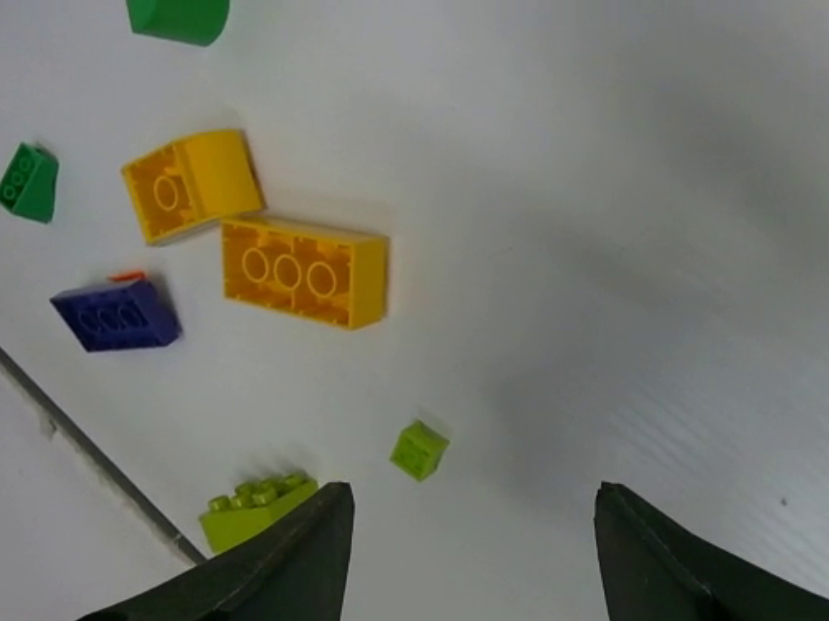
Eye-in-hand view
<question>If the photo were rotated 180 degrees, would the purple slope at 114,314 be to the right or left of the long yellow brick at 304,273?</question>
<answer>right</answer>
<question>If sunlight bounced off a mirror at the purple slope at 114,314 and landed on the long yellow brick at 304,273, which way in the frame would the reflected light travel, right or left?</question>
<answer>right</answer>
